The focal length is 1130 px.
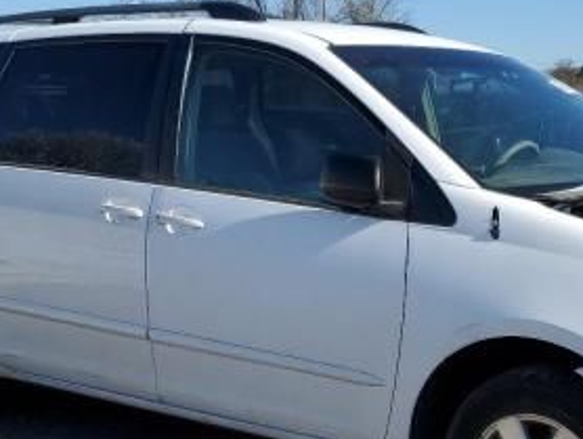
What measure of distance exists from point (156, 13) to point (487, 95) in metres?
1.55

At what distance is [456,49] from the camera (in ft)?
15.5

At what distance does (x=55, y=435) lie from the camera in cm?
533

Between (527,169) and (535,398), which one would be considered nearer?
(535,398)

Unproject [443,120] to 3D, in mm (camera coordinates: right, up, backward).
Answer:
(539, 350, -4023)

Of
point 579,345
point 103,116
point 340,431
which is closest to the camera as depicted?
point 579,345

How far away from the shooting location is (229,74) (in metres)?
4.45

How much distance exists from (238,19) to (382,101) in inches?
39.9

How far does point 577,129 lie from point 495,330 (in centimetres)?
134

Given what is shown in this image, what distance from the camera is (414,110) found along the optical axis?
3.99m

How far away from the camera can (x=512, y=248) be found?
3.45 metres

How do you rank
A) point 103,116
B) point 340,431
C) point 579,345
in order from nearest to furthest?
1. point 579,345
2. point 340,431
3. point 103,116

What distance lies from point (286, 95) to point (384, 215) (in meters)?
0.72

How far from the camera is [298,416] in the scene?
4.01m

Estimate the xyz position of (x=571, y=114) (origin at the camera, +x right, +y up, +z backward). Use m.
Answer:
(1.14, 0.43, -4.56)

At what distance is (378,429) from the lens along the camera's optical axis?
3792 mm

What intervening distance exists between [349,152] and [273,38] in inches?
24.4

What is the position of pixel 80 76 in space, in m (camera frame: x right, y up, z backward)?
(-0.88, 0.59, -4.97)

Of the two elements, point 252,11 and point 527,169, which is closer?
point 527,169

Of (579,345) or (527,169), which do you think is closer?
(579,345)

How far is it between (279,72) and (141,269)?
925mm

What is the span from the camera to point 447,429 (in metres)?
3.68

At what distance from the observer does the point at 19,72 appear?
17.3ft
